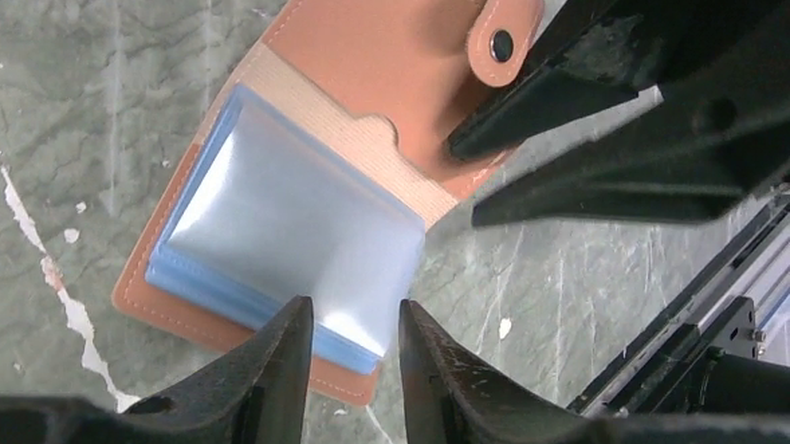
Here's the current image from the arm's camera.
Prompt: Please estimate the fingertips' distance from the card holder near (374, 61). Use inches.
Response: 3.3

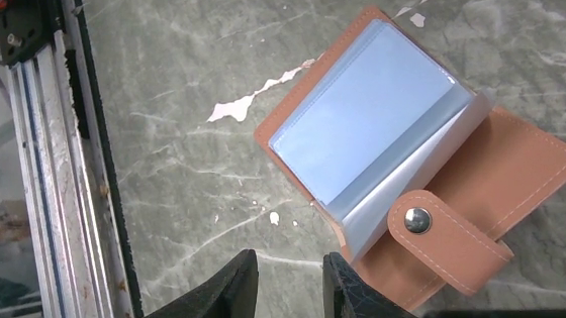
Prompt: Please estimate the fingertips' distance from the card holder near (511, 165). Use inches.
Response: 3.6

